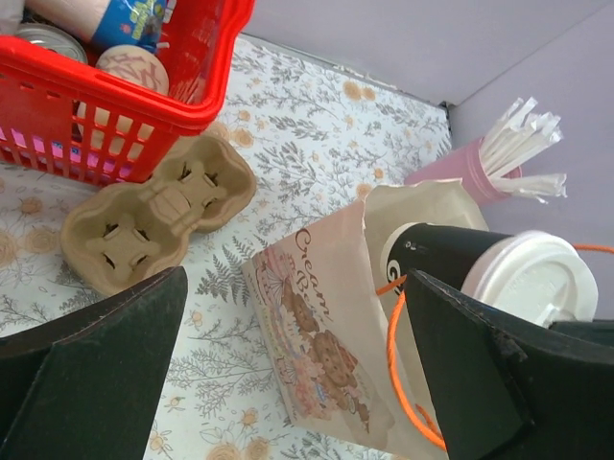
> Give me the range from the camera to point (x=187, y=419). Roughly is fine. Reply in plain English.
Looks like 408 mm.
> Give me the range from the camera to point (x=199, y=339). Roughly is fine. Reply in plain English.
Looks like 437 mm.
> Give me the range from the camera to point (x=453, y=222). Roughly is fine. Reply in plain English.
Looks like 324 mm.
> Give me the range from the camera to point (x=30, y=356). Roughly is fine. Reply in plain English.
Looks like 65 mm.
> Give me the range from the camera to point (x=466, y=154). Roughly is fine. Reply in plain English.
Looks like 566 mm.
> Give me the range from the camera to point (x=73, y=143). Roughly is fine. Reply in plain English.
Looks like 316 mm.
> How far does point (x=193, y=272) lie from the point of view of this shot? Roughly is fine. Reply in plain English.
Close to 455 mm.
